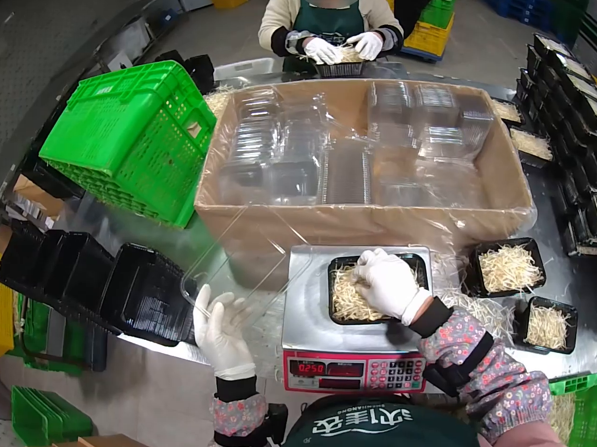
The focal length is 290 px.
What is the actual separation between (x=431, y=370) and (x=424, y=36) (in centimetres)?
258.3

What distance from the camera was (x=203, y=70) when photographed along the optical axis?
110.3cm

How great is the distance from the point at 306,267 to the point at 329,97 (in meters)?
0.51

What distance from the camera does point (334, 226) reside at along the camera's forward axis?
0.57 metres

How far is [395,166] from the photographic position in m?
0.80

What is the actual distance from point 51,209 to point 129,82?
3.054 ft

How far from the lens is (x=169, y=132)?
66.0 cm

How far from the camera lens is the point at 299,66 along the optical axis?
1099 mm

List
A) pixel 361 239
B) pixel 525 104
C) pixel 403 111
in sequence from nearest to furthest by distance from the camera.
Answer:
1. pixel 361 239
2. pixel 403 111
3. pixel 525 104

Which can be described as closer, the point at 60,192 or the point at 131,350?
the point at 60,192

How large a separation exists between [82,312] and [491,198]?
1050mm

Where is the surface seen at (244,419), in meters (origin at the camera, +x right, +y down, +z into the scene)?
(-0.072, 0.256, 0.313)

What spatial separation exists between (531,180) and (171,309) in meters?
1.07

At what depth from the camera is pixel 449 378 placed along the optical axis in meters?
0.33

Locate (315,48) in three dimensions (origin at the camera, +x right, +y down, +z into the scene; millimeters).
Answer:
(52, -562, 810)

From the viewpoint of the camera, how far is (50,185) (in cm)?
83.4

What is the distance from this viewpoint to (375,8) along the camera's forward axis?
830mm

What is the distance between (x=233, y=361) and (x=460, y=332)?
12.13 inches

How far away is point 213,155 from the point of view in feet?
2.24

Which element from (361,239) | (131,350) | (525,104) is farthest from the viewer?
(131,350)

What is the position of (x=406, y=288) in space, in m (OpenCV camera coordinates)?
(0.157, 0.093, 0.394)

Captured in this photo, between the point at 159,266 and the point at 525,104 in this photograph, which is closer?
the point at 159,266

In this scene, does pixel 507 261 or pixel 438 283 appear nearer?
pixel 507 261
